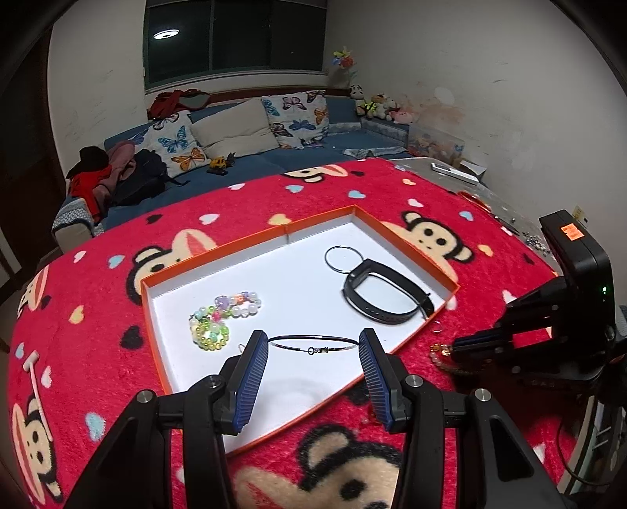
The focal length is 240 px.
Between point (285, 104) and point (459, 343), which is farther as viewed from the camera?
point (285, 104)

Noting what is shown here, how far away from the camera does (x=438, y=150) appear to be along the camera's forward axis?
154.0cm

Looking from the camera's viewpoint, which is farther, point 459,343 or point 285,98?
point 285,98

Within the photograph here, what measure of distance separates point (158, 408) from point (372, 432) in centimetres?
16.2

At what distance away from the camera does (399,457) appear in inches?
5.58

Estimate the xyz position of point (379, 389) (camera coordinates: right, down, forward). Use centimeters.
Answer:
(2.4, 4.4, 8.1)

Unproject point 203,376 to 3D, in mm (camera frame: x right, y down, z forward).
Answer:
(-96, 89, 180)

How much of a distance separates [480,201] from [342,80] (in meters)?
2.606

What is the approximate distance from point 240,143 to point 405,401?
1.760m

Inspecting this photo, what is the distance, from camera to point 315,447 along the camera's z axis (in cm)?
14.9

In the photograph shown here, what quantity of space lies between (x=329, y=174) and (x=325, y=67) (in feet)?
9.477

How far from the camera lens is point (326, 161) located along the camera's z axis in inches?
56.74

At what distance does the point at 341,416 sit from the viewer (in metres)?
0.169

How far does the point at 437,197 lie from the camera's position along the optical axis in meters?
0.449

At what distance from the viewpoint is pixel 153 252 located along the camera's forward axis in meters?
0.284

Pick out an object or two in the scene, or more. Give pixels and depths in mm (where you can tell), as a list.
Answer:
- wire ring (345, 258)
- thin silver bangle (313, 345)
- orange tray (250, 243): 275 mm
- black wristband (386, 299): 258 mm

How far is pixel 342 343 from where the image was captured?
8.58 inches

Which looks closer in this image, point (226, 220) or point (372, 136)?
point (226, 220)
